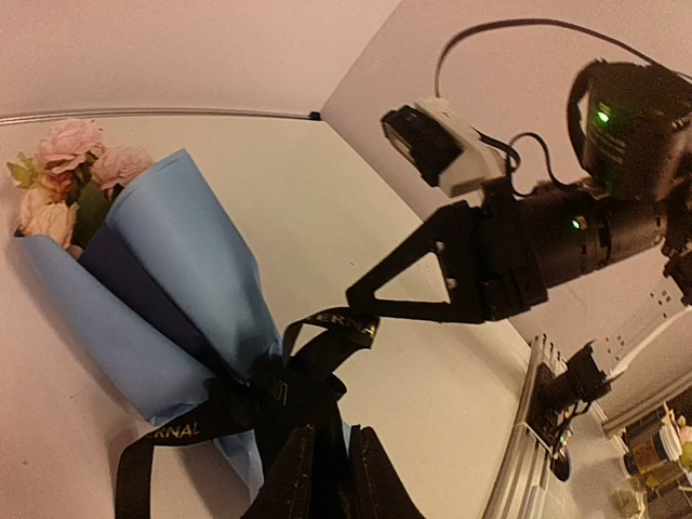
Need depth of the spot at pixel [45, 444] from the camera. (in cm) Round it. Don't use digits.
seventeen centimetres
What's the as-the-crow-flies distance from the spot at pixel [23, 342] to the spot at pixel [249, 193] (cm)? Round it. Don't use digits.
thirty-five centimetres
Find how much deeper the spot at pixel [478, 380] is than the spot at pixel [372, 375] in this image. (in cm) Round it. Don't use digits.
eleven centimetres
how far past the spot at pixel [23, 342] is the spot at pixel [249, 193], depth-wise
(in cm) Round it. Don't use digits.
twenty-nine centimetres
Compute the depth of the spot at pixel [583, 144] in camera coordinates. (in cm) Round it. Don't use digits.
seventeen centimetres
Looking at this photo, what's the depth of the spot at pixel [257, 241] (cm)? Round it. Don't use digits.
forty-four centimetres
